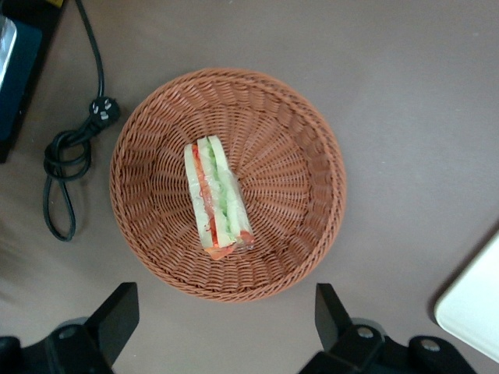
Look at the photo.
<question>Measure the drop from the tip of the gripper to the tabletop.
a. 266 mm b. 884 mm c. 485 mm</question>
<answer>a</answer>
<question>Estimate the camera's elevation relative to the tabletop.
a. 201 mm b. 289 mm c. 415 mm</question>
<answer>c</answer>
